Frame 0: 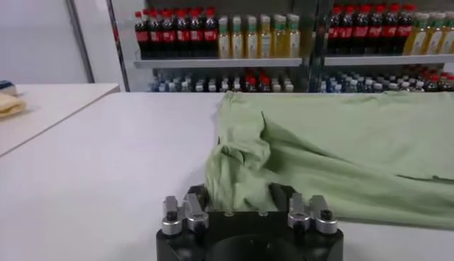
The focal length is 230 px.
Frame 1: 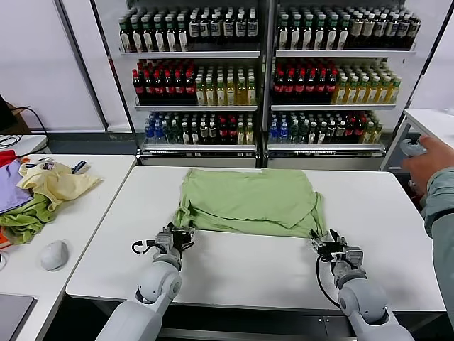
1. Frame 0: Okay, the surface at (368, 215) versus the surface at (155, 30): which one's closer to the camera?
The surface at (368, 215)
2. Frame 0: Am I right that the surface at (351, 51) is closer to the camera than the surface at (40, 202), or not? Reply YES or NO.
NO
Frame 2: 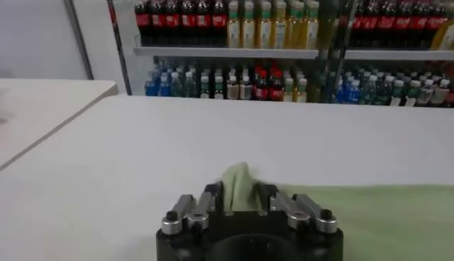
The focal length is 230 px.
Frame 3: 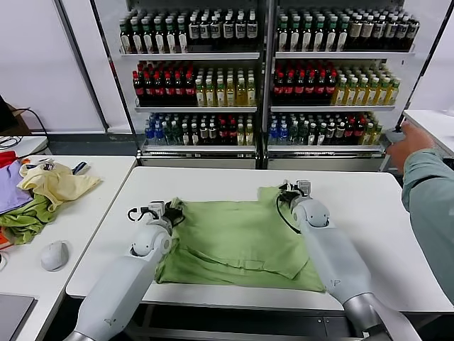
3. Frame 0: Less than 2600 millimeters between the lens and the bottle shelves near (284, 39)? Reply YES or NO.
YES
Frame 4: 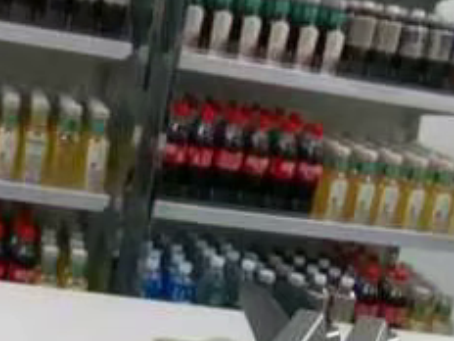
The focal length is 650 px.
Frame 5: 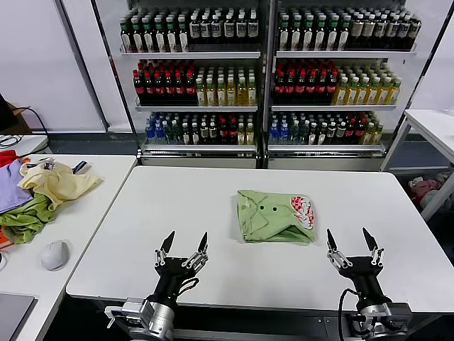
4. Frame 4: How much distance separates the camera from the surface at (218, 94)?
1867 millimeters
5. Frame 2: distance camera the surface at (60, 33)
1730 millimeters
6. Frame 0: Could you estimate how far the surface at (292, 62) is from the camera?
1200 millimeters
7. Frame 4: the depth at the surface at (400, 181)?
1791 millimeters
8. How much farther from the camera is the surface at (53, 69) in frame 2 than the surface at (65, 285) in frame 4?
370 millimeters
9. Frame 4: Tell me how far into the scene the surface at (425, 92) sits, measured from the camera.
1754 millimeters
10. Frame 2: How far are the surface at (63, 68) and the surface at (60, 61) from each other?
58 millimeters
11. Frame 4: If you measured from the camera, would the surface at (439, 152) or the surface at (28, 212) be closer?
The surface at (28, 212)
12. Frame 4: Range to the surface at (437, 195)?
1832 millimeters
